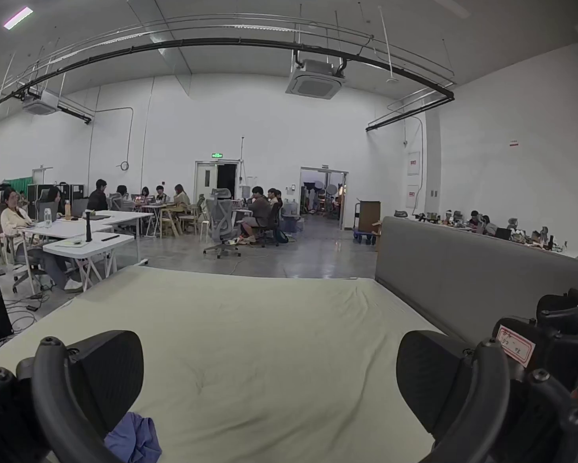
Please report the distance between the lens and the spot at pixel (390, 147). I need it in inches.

about 307 in

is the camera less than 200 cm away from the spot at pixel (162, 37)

no

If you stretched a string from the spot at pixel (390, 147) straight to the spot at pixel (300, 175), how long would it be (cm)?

about 382 cm

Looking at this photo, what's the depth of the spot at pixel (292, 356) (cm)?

about 80 cm

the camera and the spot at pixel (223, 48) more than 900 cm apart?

no

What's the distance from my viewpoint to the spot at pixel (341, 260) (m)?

about 4.31 m

